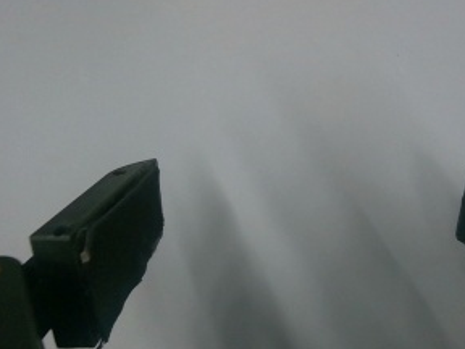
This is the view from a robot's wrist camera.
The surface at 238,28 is 0 centimetres above the table.
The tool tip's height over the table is 2 centimetres.
